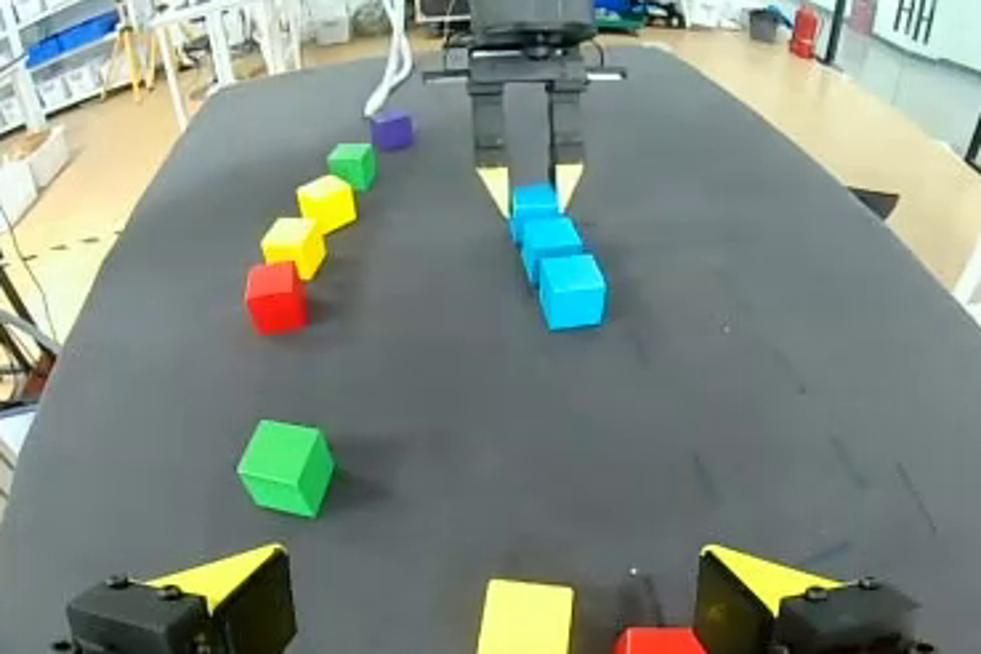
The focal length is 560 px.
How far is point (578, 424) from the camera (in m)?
0.273
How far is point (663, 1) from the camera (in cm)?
365.8
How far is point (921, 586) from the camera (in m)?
0.202
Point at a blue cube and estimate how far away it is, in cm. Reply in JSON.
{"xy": [570, 283], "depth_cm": 30.3}
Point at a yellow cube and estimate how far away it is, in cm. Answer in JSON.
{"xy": [530, 618], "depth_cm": 17.7}
